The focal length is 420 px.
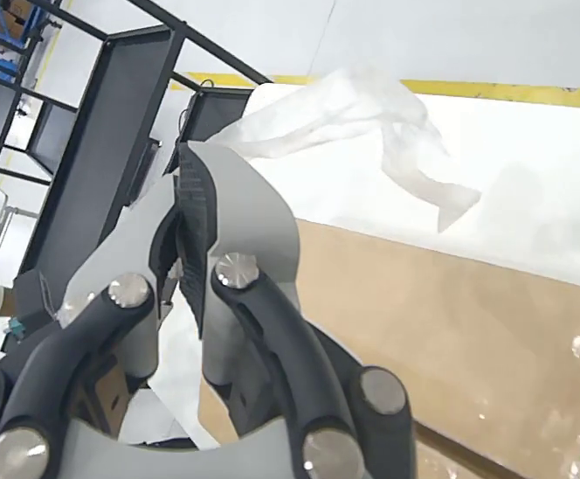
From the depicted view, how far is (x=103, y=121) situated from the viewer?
2.942 ft

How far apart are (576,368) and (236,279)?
0.956 feet

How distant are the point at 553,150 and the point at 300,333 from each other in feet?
1.579

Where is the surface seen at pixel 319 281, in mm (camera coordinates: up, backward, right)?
(-42, -417, 21)

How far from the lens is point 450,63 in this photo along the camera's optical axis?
1.216 m

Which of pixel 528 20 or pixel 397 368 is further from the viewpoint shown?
pixel 528 20

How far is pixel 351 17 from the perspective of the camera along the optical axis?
1434mm

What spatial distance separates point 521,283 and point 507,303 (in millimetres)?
17

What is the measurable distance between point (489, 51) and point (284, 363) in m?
1.309

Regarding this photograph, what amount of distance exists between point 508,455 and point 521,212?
25.0 cm

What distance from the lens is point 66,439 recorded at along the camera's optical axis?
0.199 ft

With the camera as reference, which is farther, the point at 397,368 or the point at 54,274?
the point at 54,274

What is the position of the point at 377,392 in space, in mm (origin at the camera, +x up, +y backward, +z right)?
(-25, -78, 13)

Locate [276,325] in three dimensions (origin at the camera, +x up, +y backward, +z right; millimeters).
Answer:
(-16, -79, -3)

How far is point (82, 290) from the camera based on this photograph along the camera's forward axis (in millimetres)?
82

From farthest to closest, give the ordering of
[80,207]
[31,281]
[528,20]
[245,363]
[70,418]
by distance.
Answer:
[528,20], [80,207], [31,281], [245,363], [70,418]

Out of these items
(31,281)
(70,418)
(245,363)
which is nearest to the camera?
(70,418)

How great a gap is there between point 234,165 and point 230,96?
1.115 m

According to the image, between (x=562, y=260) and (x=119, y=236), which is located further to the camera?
(x=562, y=260)

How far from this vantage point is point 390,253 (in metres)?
0.384

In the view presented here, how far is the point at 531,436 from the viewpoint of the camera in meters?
0.311

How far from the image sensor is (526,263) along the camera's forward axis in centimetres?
47.4

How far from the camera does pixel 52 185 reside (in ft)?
3.101
